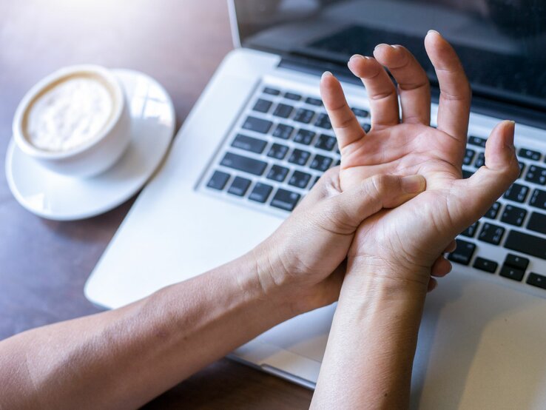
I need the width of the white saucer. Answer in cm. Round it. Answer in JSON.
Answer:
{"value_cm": 15}
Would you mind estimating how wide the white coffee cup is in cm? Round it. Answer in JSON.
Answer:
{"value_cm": 10}
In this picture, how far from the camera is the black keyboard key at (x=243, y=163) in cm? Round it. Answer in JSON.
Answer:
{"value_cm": 74}
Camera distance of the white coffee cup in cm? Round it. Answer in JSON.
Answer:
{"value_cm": 74}
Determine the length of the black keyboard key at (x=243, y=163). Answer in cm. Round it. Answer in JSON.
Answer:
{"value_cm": 4}
